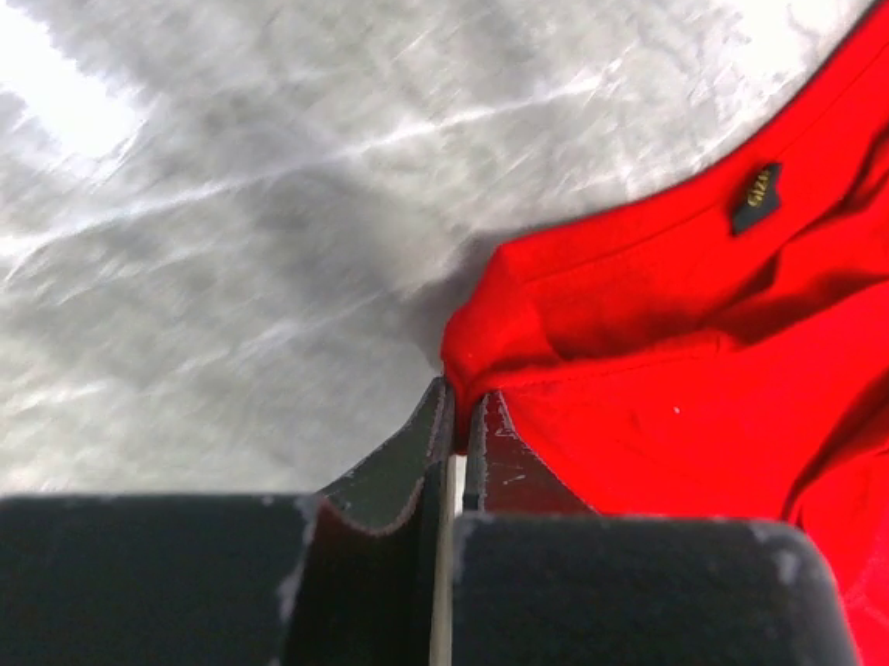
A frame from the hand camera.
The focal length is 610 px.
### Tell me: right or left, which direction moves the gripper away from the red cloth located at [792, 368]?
left

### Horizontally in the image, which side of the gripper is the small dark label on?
right

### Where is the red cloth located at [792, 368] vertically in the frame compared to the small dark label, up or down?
down

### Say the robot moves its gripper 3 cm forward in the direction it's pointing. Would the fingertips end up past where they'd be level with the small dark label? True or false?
false

